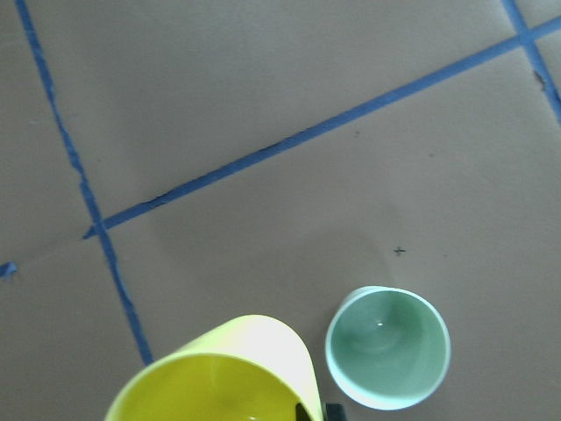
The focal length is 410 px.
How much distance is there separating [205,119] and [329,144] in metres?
0.112

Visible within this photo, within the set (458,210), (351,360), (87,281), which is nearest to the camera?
(351,360)

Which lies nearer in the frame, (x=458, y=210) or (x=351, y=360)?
(x=351, y=360)

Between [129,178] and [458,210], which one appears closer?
[458,210]

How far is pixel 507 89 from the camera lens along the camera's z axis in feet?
1.109

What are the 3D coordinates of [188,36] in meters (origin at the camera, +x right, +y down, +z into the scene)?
(-0.084, -0.156, 0.365)

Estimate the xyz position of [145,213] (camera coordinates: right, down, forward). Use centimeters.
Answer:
(-12.1, 0.4, 36.2)

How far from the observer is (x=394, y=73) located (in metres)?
0.347

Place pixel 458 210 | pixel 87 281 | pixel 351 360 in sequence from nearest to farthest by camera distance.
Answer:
pixel 351 360 < pixel 458 210 < pixel 87 281

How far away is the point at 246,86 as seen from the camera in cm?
35.8

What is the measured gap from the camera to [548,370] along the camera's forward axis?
1.070 feet

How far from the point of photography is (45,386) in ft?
1.191

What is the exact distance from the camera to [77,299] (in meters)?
0.364

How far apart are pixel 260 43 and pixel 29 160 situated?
0.238m

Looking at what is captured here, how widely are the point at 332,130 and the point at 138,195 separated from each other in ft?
0.596

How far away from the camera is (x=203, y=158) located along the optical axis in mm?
359

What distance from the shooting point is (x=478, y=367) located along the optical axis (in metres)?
0.331

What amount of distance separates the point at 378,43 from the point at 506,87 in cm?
11.3

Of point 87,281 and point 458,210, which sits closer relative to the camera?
point 458,210

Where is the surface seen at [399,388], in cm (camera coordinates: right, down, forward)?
(8.0, 12.3, 27.7)

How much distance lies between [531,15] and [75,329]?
1.572 ft

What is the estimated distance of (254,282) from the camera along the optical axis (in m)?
0.350

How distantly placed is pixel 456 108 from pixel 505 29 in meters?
0.079
